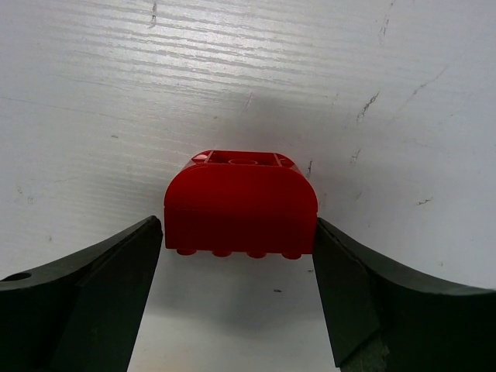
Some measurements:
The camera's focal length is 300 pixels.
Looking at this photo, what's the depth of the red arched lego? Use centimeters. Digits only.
12
